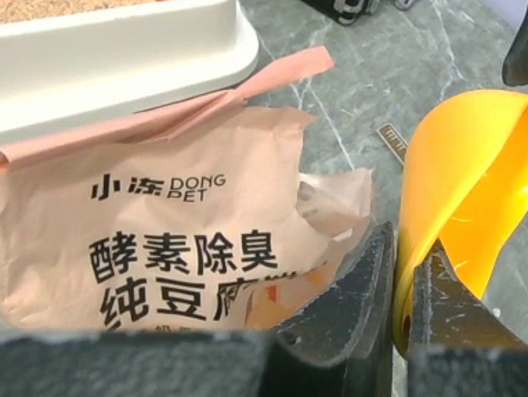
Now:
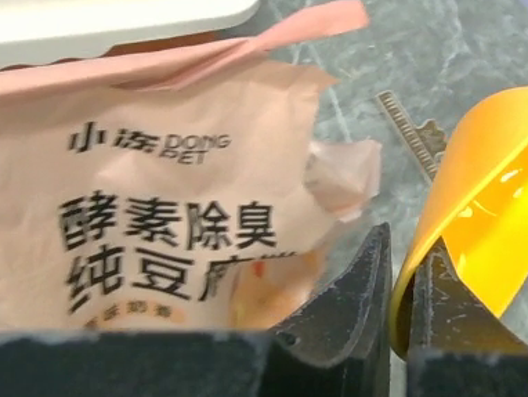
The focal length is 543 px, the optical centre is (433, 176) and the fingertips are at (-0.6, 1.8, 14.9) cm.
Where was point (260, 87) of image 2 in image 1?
[247, 131]
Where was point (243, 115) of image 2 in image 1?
[235, 156]
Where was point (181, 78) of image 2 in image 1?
[175, 129]
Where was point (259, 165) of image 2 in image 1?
[254, 197]
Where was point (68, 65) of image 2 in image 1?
[84, 128]
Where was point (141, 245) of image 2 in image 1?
[160, 275]
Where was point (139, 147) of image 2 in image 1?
[149, 191]
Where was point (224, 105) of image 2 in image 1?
[217, 149]
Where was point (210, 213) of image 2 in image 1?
[216, 243]
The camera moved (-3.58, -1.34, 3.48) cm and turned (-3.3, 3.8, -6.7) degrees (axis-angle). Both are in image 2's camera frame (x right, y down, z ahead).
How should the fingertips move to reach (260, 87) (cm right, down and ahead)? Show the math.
In image 1: (247, 131)
Lens distortion: small
Without the rotation = (247, 131) rotated by (3.3, -3.8, 6.7) degrees = (213, 74)
Disparity in x = 213 − 260 = -47 px
Pixels from centre = 213 − 433 = -220 px
Depth = (focal length × move right − pixels from centre × move ahead) / disparity = (543 × (-3.58) − (-220) × 3.48) / (-47) = (-1943.94 − (-765.6)) / (-47) = -1178.34 / (-47) = 25.1 cm
Right of the camera = (x − centre x) × depth / focal length = (260 − 433) × 25.1 / 543 = -8.0 cm
Down from the camera = (y − centre y) × depth / focal length = (87 − 176) × 25.1 / 543 = -4.1 cm
From the fingertips = (right, down, depth) − fingertips = (-8.0, -4.1, 25.1) − (-0.6, 1.8, 14.9) = (-7.4, -5.9, 10.2) cm
Between the fingers? no
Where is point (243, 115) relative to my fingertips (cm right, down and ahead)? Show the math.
In image 1: (235, 156)
Lens distortion: small
Without the rotation = (235, 156) rotated by (3.3, -3.8, 6.7) degrees = (198, 98)
Disparity in x = 198 − 243 = -45 px
Pixels from centre = 198 − 433 = -235 px
Depth = (focal length × move right − pixels from centre × move ahead) / disparity = (543 × (-3.58) − (-235) × 3.48) / (-45) = (-1943.94 − (-817.8)) / (-45) = -1126.14 / (-45) = 25.0 cm
Right of the camera = (x − centre x) × depth / focal length = (243 − 433) × 25.0 / 543 = -8.7 cm
Down from the camera = (y − centre y) × depth / focal length = (115 − 176) × 25.0 / 543 = -2.8 cm
From the fingertips = (right, down, depth) − fingertips = (-8.7, -2.8, 25.0) − (-0.6, 1.8, 14.9) = (-8.1, -4.6, 10.1) cm
Between the fingers? no
